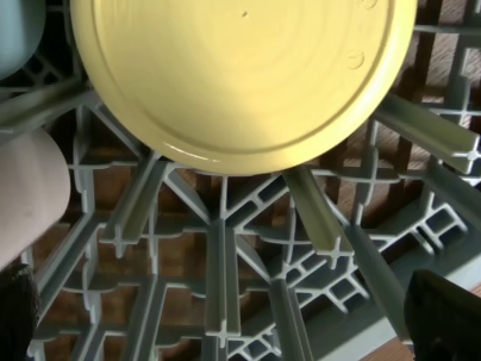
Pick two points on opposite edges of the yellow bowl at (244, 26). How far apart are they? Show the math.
Real size ≈ 9.4 cm
Opposite edges: (80, 53), (405, 53)
Size in the image = 405 − 80 = 325 px
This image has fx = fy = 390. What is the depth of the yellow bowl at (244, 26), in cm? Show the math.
Distance from the camera = focal length × real size / size in the image = 390 × 9.4 / 325 = 11.3 cm
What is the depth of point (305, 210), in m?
0.152
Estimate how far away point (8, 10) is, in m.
0.146
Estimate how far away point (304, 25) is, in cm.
10.8
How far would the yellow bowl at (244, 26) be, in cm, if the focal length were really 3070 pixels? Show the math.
Distance from the camera = focal length × real size / size in the image = 3070 × 9.4 / 325 = 88.8 cm
